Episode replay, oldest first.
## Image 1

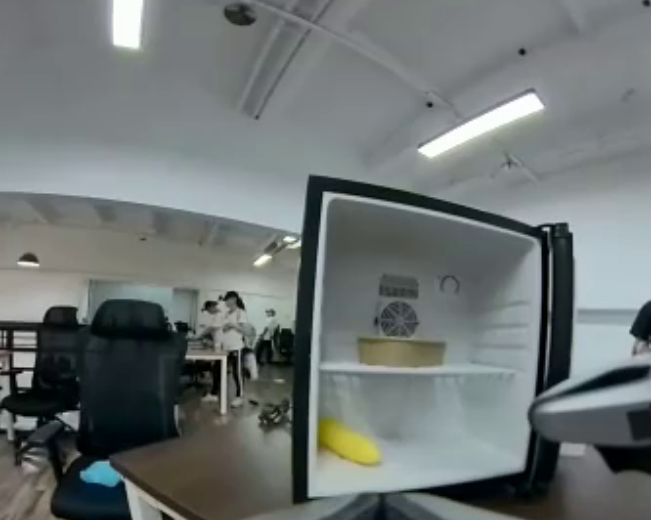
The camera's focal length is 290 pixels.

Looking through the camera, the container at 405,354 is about 0.4 meters away.
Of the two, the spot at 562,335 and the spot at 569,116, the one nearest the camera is the spot at 562,335.
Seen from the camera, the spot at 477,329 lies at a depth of 0.6 meters.
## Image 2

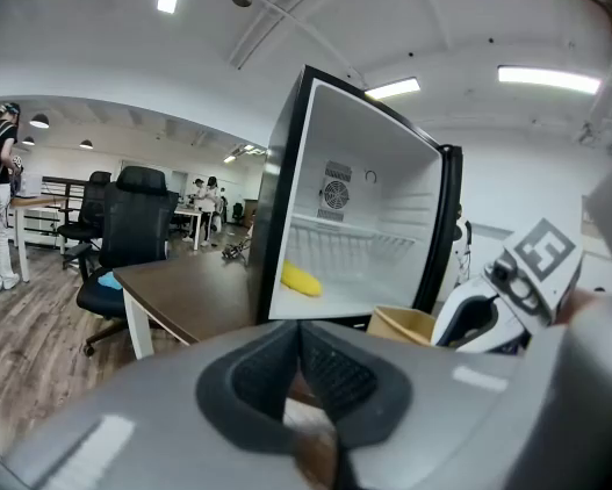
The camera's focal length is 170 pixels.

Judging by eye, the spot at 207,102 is 2.1 meters from the camera.
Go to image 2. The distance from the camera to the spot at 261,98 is 2.6 meters.
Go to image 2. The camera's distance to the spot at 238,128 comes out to 2.6 meters.
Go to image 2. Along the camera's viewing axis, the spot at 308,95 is 0.2 meters out.
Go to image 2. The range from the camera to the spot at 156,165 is 3.3 meters.
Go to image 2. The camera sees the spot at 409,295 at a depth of 0.4 meters.
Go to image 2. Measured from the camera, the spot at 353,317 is 0.4 meters away.
